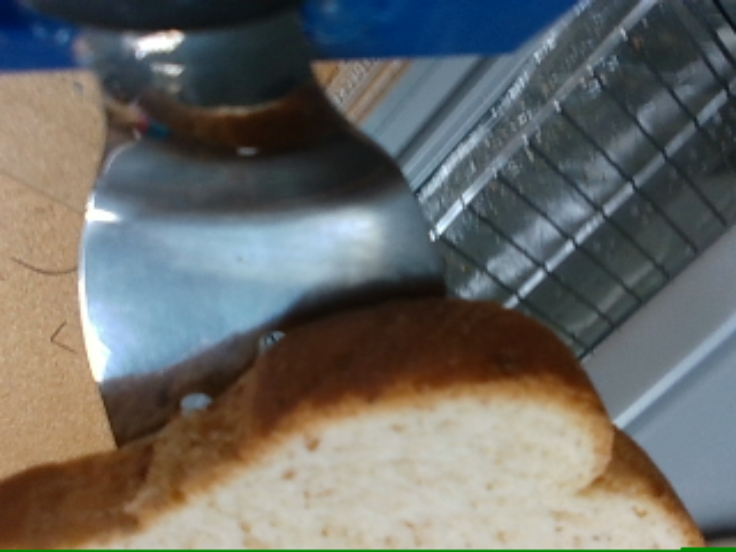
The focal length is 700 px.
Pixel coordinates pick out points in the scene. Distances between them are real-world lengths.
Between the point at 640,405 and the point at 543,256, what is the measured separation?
184 millimetres

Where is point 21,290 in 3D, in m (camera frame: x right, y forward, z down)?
(-0.214, 0.426, 0.011)

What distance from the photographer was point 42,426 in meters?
0.485

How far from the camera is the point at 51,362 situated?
458 millimetres

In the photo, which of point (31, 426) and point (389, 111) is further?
point (31, 426)

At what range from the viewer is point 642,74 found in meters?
0.362

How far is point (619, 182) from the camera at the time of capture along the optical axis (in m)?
0.391

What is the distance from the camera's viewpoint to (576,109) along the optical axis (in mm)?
363

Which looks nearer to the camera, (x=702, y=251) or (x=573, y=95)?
(x=702, y=251)

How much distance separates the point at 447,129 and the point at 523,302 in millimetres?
131

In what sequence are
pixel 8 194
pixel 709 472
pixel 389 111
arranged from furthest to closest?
pixel 8 194 > pixel 389 111 > pixel 709 472

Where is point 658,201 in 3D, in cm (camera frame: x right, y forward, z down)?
(15.7, 39.6, -4.0)

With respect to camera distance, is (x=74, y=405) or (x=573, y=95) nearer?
(x=573, y=95)

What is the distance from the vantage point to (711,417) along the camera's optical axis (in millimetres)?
237

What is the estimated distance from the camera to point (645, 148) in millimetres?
385

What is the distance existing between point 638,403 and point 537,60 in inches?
6.56

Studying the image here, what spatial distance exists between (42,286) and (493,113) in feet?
0.936

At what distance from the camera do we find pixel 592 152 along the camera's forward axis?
37.9cm

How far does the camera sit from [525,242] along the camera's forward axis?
39.7 centimetres

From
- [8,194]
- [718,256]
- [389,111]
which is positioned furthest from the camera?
[8,194]

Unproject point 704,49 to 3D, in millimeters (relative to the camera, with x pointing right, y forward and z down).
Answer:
(167, 362, -114)

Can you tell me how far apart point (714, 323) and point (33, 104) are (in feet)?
1.102

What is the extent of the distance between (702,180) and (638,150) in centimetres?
4.2
